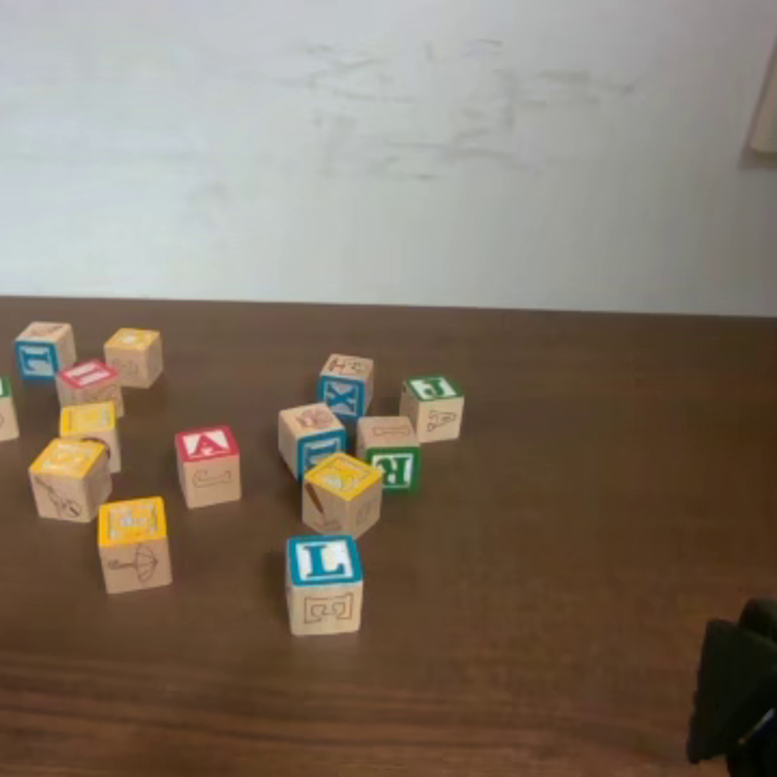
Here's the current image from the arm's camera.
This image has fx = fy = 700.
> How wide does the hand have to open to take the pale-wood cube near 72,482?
It's about 4cm across.
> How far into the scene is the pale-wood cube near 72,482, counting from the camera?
35cm from the camera.
